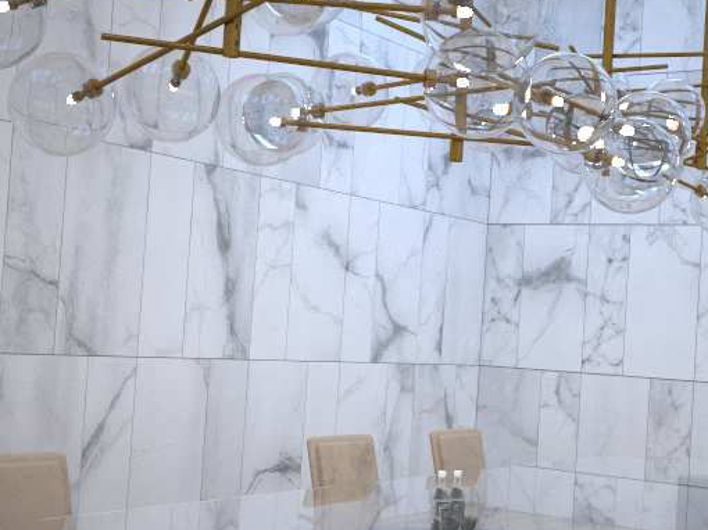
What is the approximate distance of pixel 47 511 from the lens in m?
4.33

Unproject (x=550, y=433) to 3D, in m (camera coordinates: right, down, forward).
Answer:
(1.66, 1.43, 10.29)

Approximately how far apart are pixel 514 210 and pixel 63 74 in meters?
7.65

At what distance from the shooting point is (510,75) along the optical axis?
3.12 m

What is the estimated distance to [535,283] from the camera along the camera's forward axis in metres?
10.5

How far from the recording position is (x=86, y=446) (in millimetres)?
7295

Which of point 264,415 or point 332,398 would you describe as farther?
point 332,398

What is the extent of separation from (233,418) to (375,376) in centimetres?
160

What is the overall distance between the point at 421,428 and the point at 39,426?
12.6ft

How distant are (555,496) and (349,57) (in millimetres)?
2088

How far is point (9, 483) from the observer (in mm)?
4238

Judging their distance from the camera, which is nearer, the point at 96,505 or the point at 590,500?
the point at 590,500

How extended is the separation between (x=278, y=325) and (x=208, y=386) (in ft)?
2.53

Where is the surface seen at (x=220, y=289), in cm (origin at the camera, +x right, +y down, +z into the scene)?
(-87, 16, 816)

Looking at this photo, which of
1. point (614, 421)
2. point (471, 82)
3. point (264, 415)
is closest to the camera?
point (471, 82)

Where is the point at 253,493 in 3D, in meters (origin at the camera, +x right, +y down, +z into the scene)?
(-0.68, 1.56, 8.45)

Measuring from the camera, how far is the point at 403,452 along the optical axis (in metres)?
9.86

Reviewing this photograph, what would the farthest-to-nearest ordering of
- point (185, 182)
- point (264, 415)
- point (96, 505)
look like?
point (264, 415) > point (185, 182) > point (96, 505)

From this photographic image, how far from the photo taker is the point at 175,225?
7833mm

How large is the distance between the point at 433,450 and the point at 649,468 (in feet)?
4.04

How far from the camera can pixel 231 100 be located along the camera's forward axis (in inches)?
146

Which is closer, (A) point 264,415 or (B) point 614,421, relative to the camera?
(A) point 264,415

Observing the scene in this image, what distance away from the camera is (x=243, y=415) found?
8359 mm
